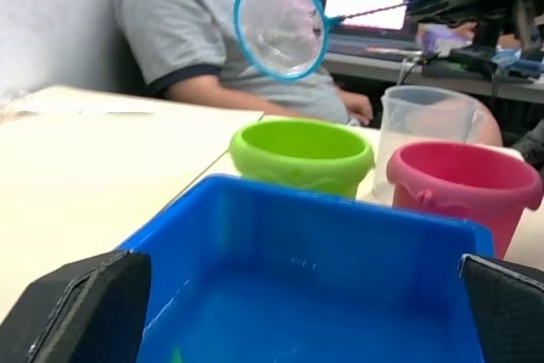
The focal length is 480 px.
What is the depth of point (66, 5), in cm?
77.9
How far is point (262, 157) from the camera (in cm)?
35.9
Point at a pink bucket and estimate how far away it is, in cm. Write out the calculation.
Position in the image: (427, 183)
Edge pixels: (396, 153), (521, 214)
Size in the image = √((521 − 396)² + (214 − 153)²) = 139 px
Physical size ≈ 10.7 cm
Depth = focal length × physical size ÷ size in the image = 480 × 10.7 ÷ 139 = 36.9 cm
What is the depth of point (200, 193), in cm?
32.1
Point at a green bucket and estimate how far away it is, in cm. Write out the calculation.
Position in the image: (303, 165)
Edge pixels: (231, 141), (371, 166)
Size in the image = √((371 − 231)² + (166 − 141)²) = 142 px
Physical size ≈ 11.0 cm
Depth = focal length × physical size ÷ size in the image = 480 × 11.0 ÷ 142 = 37.2 cm
